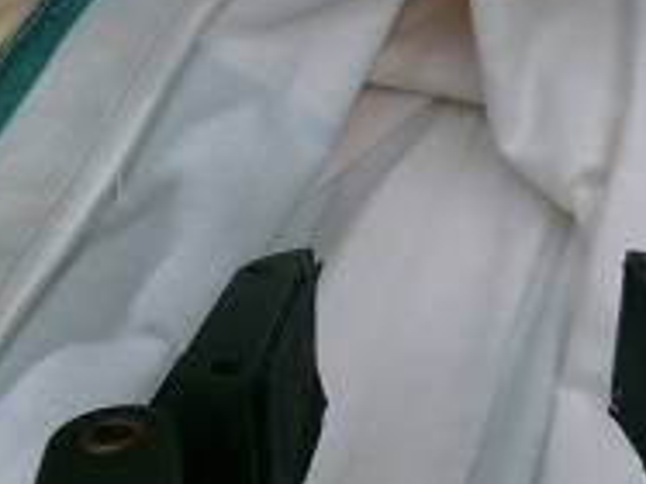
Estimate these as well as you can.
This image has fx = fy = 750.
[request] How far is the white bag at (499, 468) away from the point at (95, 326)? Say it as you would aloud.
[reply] eleven centimetres
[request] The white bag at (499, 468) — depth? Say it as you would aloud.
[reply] nineteen centimetres
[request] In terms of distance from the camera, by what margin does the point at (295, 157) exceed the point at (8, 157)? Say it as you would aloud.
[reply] four centimetres
